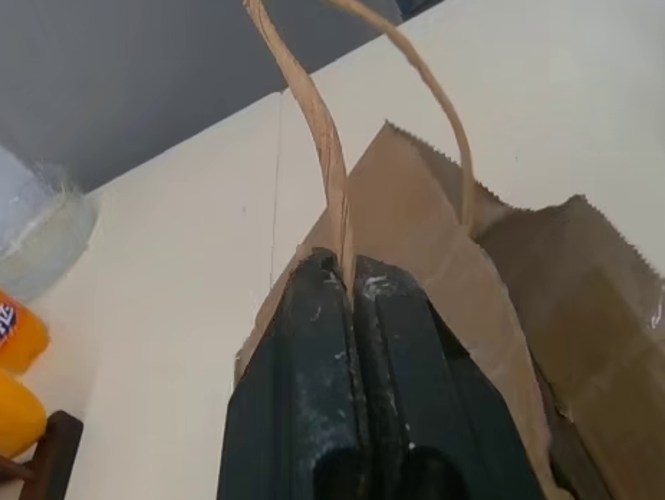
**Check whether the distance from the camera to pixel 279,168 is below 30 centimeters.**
No.

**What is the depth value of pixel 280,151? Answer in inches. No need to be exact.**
Around 20 inches.

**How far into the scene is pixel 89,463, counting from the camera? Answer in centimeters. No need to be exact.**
Around 38 centimeters.

